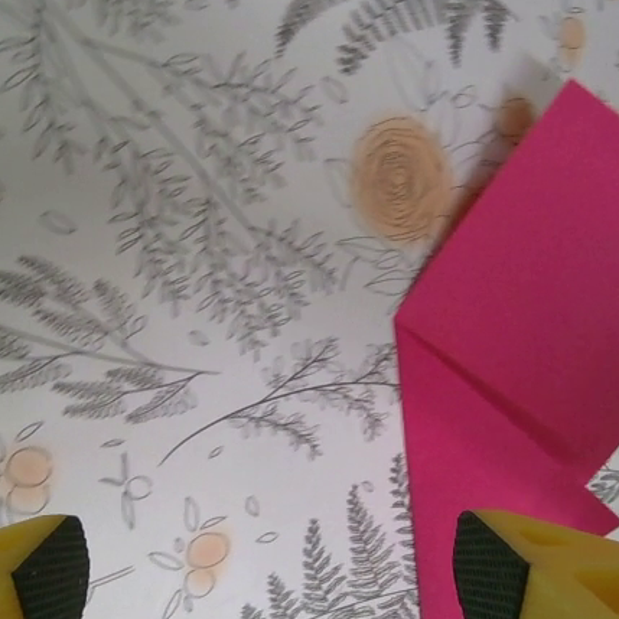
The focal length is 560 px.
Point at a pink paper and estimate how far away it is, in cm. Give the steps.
Pixel: (553, 319)
Edge pixels: (408, 297), (613, 451)
Apparent span = √((613 - 408)² + (451 - 297)²) = 256 px
True span ≈ 9.2 cm
Depth = focal length × true span / apparent span = 560 × 9.2 / 256 = 20.1 cm
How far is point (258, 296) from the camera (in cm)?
16.4
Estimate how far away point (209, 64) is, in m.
0.150
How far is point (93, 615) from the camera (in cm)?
15.2
